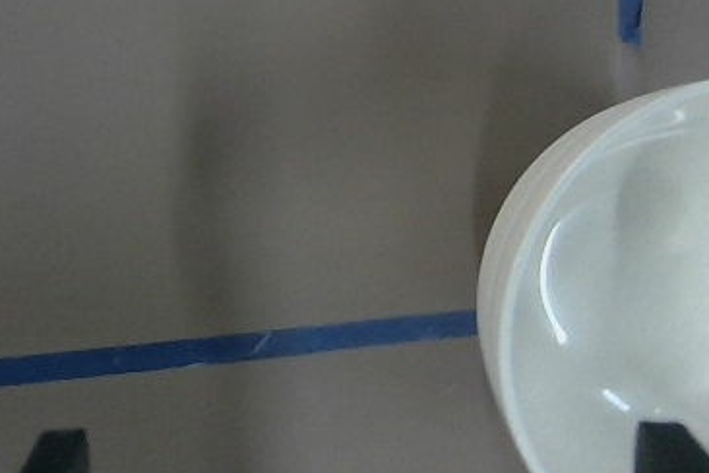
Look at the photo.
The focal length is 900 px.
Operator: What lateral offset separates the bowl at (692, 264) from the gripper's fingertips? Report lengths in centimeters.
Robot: Around 13 centimeters to the right.
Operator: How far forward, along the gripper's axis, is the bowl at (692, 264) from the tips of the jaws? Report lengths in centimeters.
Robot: 17 centimeters in the pointing direction.
